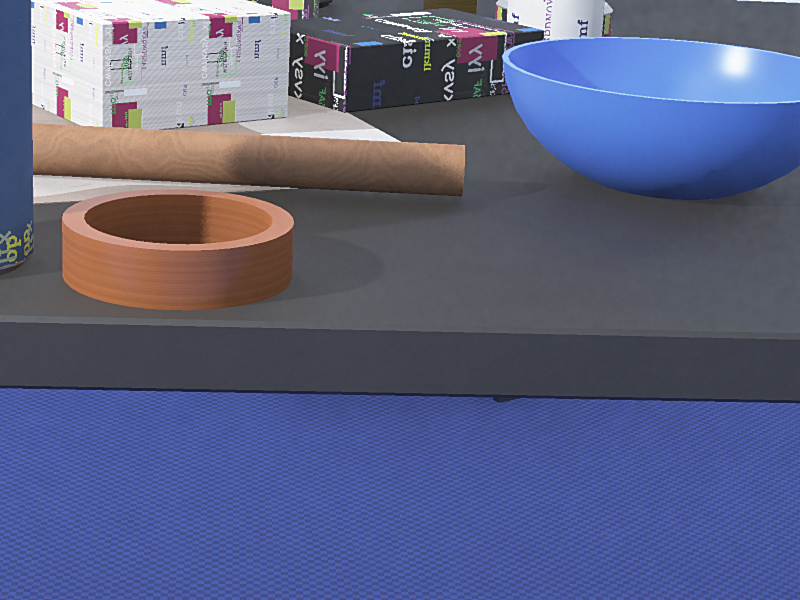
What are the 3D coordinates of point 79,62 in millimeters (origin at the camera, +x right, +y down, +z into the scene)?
(-174, -129, 970)

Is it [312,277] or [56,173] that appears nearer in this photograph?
[312,277]

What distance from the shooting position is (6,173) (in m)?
0.703

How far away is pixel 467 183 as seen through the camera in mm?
905

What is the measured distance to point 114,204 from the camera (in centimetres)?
74.7

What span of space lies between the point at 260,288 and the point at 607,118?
0.226m

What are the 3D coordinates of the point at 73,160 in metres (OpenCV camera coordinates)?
(-0.157, -0.067, 0.857)

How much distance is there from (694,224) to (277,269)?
0.238 metres

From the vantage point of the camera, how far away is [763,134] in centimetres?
84.4

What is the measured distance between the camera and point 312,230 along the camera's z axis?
80.6 cm

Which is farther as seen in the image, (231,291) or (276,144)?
(276,144)

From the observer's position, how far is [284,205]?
2.773 feet

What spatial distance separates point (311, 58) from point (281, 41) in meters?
0.056

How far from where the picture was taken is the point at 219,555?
2163 mm

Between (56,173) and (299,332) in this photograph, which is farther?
(56,173)

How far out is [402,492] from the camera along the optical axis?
237.0 cm

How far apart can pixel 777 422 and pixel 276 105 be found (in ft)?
5.936
